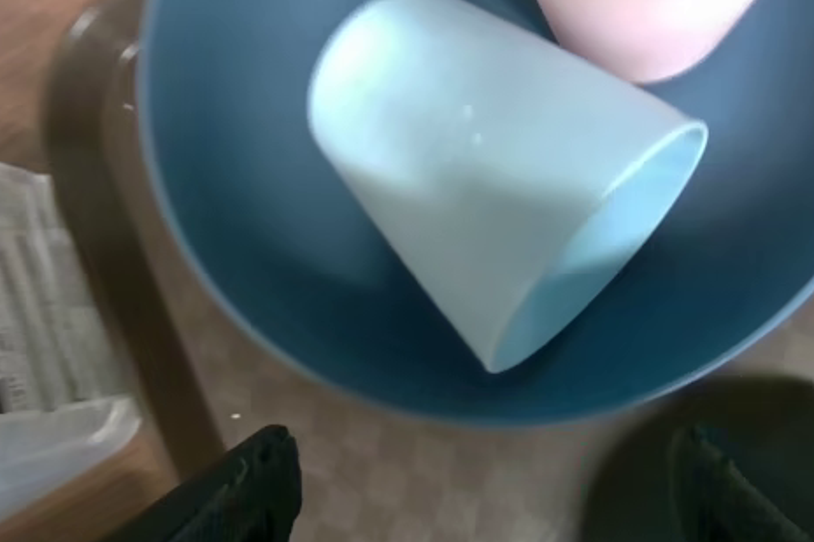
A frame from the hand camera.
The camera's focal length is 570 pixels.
In the wrist camera view, aligning the jaws with the dark blue plate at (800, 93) takes a move of 0.09 metres to the right and 0.04 metres up.
Along where the gripper points, the separation between its tips and the dark blue plate is 0.09 metres.
